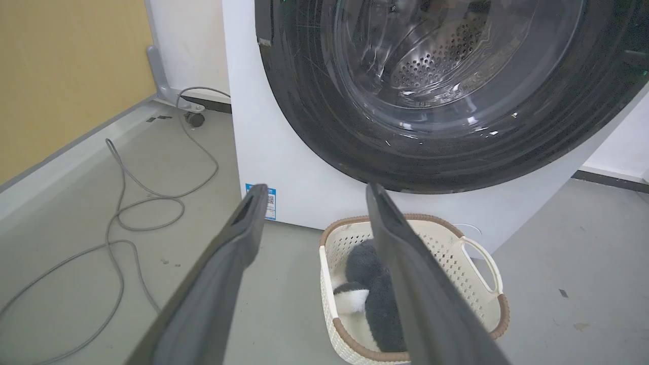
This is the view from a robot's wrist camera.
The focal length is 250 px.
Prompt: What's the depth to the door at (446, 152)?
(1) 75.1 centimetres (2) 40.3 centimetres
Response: 2

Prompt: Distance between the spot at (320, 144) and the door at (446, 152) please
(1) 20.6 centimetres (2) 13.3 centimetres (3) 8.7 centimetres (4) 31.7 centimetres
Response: 1

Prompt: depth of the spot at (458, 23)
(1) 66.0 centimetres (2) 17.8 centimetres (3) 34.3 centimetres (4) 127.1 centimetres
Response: 3

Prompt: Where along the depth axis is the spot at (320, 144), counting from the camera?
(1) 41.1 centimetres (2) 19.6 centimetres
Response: 1

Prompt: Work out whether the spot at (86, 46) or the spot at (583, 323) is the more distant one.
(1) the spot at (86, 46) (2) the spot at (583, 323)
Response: 1

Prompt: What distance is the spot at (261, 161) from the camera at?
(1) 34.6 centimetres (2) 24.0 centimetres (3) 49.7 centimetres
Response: 3

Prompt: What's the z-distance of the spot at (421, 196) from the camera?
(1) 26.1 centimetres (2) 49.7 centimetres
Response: 2

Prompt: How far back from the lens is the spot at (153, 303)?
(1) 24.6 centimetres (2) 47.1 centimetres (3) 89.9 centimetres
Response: 2

